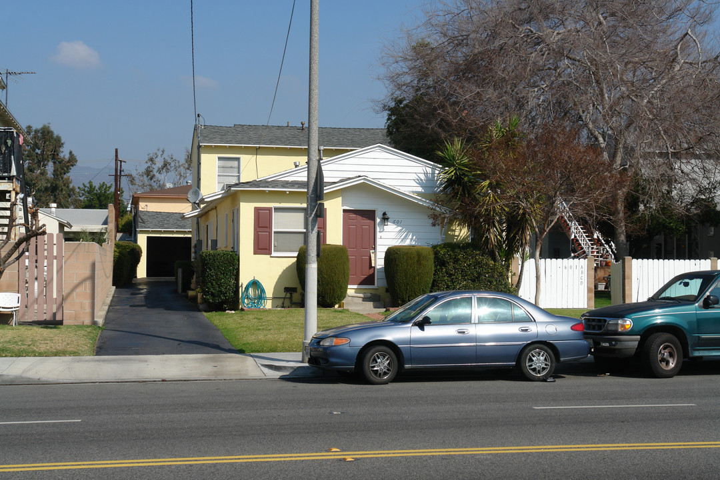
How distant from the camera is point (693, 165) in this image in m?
24.2

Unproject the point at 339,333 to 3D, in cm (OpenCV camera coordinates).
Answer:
(-32, 146, 1065)

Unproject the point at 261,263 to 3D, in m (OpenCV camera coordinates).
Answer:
(-2.91, 0.70, 20.00)

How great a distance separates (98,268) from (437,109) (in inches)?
546

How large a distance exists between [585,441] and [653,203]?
62.1 feet

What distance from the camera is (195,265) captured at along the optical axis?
25188 mm

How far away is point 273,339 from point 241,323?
2.82 metres

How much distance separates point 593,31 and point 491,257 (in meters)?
8.96

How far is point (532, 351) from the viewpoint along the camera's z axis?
1099cm

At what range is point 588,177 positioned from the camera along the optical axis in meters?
17.8

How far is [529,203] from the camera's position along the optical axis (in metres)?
18.2

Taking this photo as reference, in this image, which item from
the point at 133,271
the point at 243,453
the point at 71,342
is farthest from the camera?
the point at 133,271

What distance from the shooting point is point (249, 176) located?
30.9 m

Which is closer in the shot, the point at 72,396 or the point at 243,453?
the point at 243,453

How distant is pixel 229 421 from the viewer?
785 centimetres

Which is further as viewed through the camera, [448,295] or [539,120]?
[539,120]

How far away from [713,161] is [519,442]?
66.9ft

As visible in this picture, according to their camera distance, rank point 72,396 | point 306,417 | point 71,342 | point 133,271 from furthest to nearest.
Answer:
1. point 133,271
2. point 71,342
3. point 72,396
4. point 306,417

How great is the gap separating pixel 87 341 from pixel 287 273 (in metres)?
7.39

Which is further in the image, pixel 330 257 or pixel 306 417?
pixel 330 257

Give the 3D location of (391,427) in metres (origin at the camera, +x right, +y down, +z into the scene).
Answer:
(0.35, 2.09, 7.57)

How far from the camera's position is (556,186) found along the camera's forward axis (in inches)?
696

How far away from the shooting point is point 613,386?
10641 millimetres
